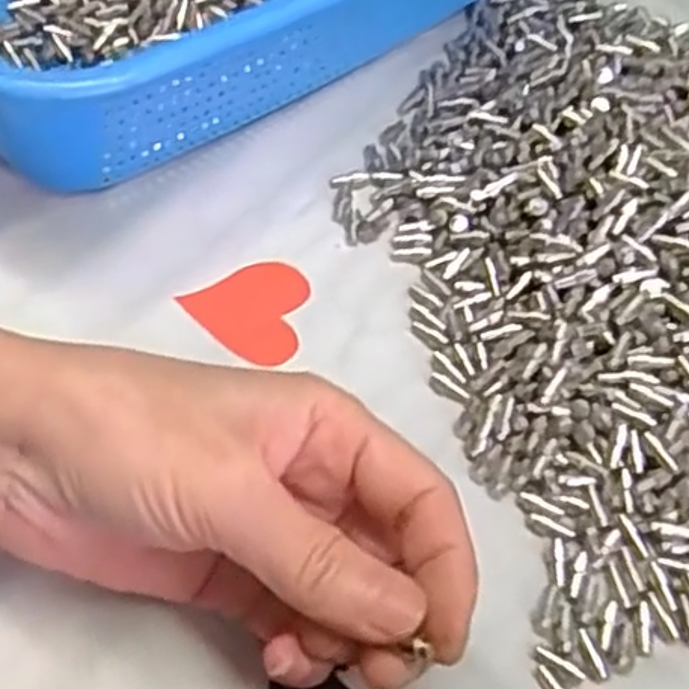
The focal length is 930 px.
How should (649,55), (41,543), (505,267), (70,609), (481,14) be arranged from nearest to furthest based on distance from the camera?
1. (41,543)
2. (70,609)
3. (505,267)
4. (649,55)
5. (481,14)

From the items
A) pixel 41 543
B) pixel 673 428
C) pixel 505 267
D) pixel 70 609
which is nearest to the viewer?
pixel 41 543

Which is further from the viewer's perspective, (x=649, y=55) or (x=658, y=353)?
(x=649, y=55)

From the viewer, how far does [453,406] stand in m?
0.29

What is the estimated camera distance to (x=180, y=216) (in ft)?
1.04

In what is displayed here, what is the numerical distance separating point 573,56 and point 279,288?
0.15m

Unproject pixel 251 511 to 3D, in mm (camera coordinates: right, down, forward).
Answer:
(-20, 35, 196)

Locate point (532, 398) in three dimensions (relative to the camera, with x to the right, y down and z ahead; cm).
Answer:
(5.5, 1.6, 28.4)

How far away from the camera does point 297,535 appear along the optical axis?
19.8 centimetres

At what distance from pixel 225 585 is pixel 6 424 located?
6.9 centimetres

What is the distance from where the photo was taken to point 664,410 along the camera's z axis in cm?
28.5

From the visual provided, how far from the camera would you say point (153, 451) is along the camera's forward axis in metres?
0.20

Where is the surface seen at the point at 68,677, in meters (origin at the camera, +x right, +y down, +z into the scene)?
(-0.070, 0.084, 0.235)

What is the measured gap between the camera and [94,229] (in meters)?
0.31

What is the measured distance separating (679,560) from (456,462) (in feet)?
0.21

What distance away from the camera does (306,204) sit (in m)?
0.33

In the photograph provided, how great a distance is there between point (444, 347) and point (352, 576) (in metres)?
0.12

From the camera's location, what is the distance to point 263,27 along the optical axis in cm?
27.3

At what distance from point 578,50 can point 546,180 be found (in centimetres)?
7.5

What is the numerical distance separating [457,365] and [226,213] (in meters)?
0.10

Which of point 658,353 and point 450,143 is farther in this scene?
point 450,143

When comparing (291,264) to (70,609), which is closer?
(70,609)

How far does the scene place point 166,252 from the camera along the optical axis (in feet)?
1.01
